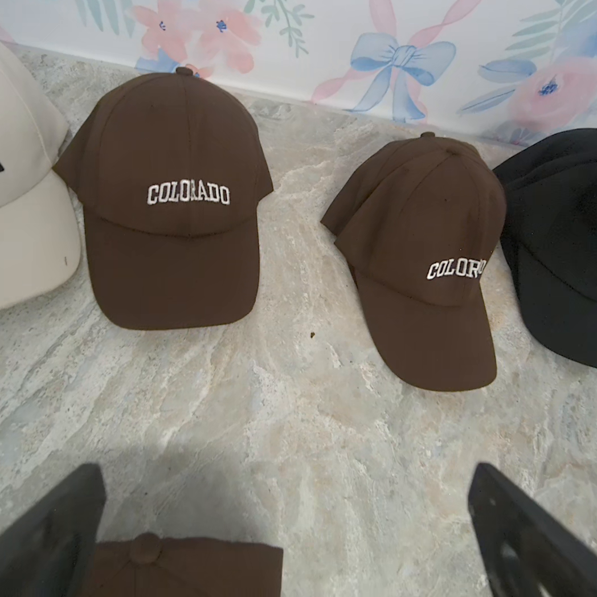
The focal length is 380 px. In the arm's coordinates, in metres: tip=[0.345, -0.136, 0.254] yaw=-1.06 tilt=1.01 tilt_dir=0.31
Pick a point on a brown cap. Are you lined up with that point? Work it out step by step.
Brown cap: at (164, 168)
Where the gripper would land if it went straight down: (193, 487)
Offset right in the picture ≈ -0.058 m
Offset up in the picture ≈ 0.220 m
Picture right, in the arm's axes = (cos(yaw), sin(yaw)) = (cos(-1.06), sin(-1.06)) = (0.489, -0.872)
Picture up, in the arm's axes = (-sin(yaw), cos(yaw)) = (0.872, 0.489)
Move = offset right × picture right + offset up × picture up = -0.058 × (0.489, -0.872) + 0.220 × (0.872, 0.489) = (0.163, 0.158) m
New position = tip + move = (0.345, -0.136) + (0.163, 0.158) = (0.508, 0.022) m
Distance to move = √(0.163² + 0.158²) = 0.227 m
Lined up (within 0.02 m)? 0.227 ≥ 0.02, so no
